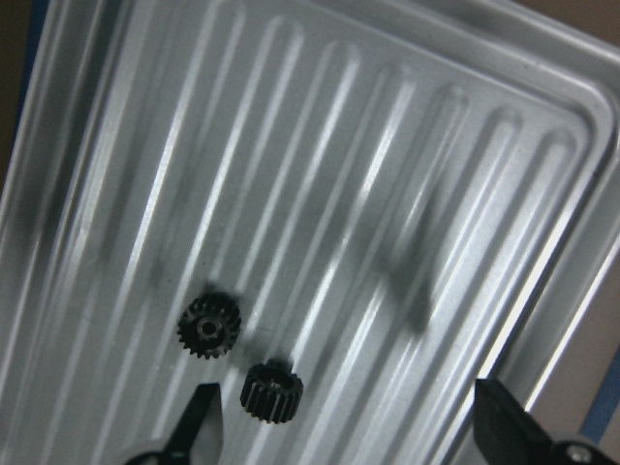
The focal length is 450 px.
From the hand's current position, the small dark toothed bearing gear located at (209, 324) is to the left.
